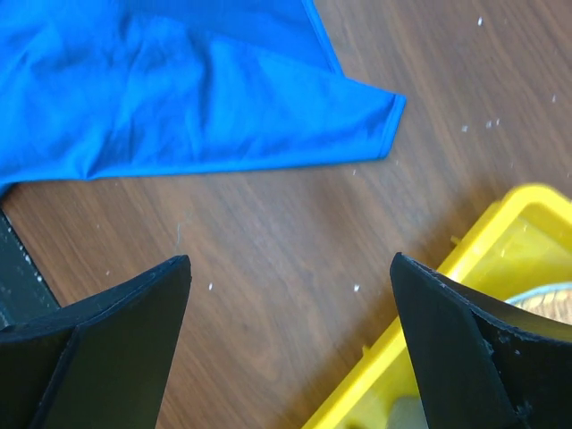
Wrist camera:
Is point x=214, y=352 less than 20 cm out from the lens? no
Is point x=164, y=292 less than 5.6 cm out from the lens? no
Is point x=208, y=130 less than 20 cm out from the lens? no
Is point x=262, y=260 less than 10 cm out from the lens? no
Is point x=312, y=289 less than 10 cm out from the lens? no
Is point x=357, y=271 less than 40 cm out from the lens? yes
